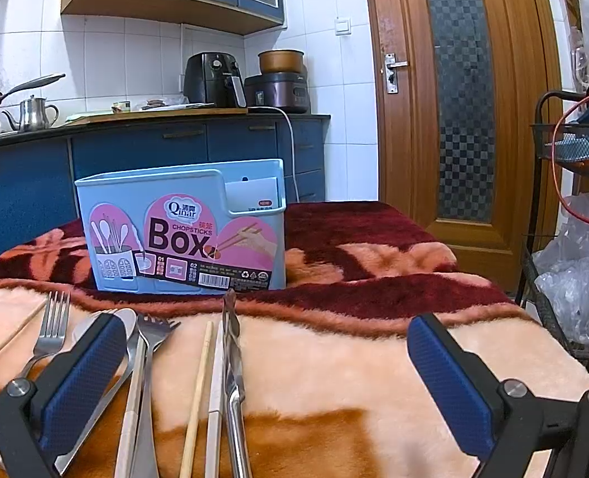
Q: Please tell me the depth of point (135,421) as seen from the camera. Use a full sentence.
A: In camera coordinates, point (135,421) has a depth of 0.5 feet.
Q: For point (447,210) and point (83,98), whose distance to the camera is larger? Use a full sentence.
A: Checking point (447,210) against point (83,98), the farther from the camera turns out to be point (447,210).
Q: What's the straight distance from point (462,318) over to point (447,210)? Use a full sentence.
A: The actual distance between point (462,318) and point (447,210) is close to 4.3 feet.
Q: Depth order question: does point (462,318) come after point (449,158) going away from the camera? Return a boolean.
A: False
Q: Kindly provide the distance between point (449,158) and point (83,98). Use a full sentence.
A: The estimated distance from point (83,98) to point (449,158) is 5.0 feet.
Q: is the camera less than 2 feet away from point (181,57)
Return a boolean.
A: False
